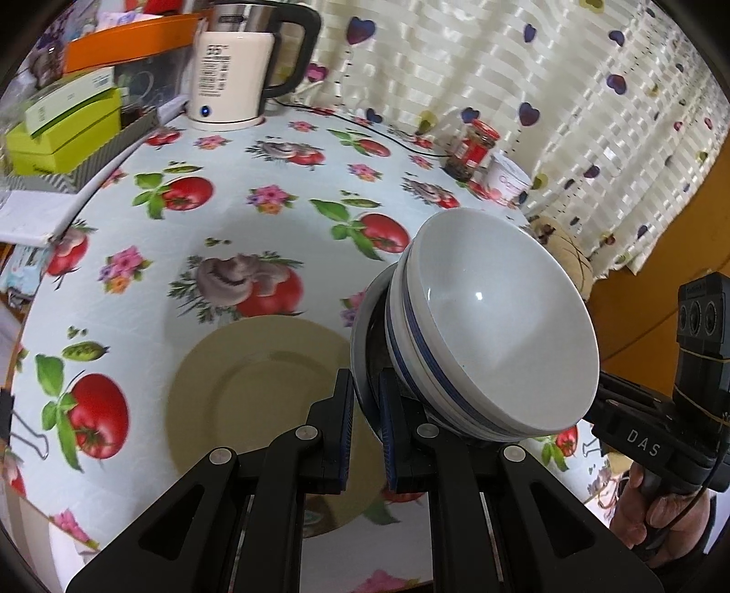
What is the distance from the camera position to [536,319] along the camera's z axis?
140 mm

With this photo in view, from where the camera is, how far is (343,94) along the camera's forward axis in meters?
0.476

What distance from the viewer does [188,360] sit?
0.502 ft

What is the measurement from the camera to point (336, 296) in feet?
0.852

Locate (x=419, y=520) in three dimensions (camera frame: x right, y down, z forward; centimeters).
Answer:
(4.5, 17.0, 17.2)

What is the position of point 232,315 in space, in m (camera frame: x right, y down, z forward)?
(-0.107, 0.008, 0.213)

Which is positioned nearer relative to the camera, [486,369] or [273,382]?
[486,369]

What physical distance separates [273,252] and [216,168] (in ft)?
0.554

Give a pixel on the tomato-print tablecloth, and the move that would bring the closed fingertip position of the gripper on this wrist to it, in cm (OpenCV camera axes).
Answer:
(256, 164), offset (-14.4, -22.6, 19.5)

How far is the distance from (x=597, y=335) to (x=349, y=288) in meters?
1.121

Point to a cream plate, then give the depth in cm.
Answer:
(256, 402), 16.4 cm

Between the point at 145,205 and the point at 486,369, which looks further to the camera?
the point at 145,205

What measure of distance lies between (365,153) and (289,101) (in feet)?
0.823

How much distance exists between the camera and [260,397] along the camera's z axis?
0.167 m

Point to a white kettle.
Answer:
[233,69]

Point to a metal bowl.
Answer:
[363,361]

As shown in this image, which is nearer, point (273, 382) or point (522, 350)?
point (522, 350)

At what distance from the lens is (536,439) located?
0.819ft

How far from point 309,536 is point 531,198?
0.902 m

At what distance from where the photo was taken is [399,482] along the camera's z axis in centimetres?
6.4

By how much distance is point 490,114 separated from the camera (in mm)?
497
